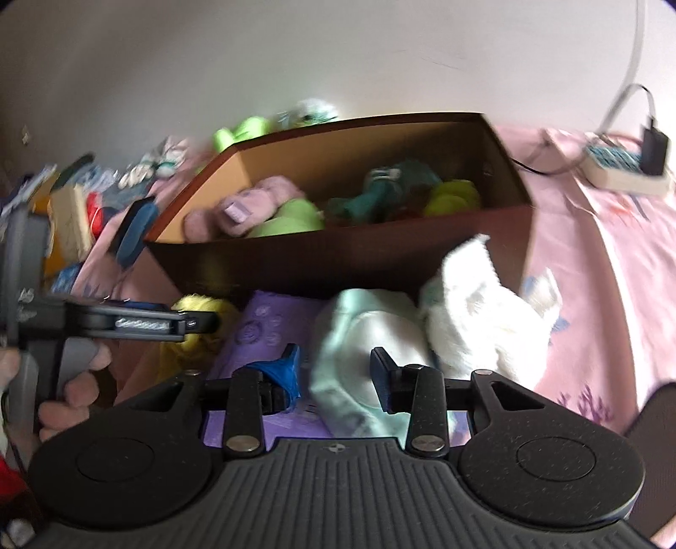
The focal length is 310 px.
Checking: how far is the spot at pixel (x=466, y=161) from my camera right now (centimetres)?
Looking through the camera, the spot at pixel (x=466, y=161) is about 33.9 centimetres away.
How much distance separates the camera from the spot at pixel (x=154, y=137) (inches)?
Measured from the camera, the spot at pixel (x=154, y=137) is 28.6 inches away.
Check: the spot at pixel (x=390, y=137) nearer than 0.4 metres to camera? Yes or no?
Yes
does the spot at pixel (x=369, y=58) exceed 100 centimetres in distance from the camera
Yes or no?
No
